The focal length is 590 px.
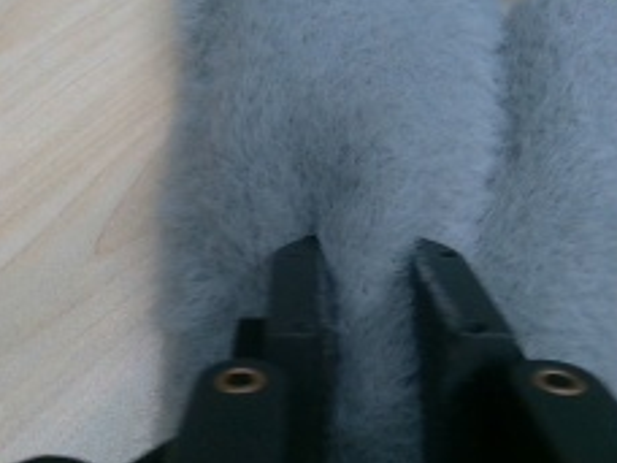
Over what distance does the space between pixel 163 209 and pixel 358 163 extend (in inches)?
2.03

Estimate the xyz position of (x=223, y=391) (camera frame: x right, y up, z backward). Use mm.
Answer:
(-10, -18, -67)

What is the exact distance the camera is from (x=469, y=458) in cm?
7.6

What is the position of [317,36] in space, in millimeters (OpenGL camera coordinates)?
(2, 39, -121)

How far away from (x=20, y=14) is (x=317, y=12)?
9.1cm

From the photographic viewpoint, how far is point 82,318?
12.3cm

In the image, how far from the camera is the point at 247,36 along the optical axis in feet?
0.409

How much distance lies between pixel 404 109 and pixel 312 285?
42 mm

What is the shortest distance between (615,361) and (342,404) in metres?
0.046

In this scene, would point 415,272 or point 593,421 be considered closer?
point 593,421

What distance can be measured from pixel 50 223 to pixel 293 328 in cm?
8.2

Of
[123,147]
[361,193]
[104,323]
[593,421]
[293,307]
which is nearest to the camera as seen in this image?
[593,421]

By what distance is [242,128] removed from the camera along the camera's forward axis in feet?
0.373

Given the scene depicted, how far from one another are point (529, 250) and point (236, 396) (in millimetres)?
62

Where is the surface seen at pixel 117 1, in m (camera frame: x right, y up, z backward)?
(-0.054, 0.064, -0.167)

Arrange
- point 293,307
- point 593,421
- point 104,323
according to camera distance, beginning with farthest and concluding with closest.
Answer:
point 104,323
point 293,307
point 593,421

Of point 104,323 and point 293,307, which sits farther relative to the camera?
point 104,323

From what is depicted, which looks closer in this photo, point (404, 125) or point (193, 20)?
point (404, 125)

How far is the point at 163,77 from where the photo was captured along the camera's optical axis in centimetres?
15.4

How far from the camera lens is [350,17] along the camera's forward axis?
12.3 centimetres

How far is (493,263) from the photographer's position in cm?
10.3

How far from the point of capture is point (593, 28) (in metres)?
0.130

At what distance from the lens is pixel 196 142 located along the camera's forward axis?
12.7 centimetres
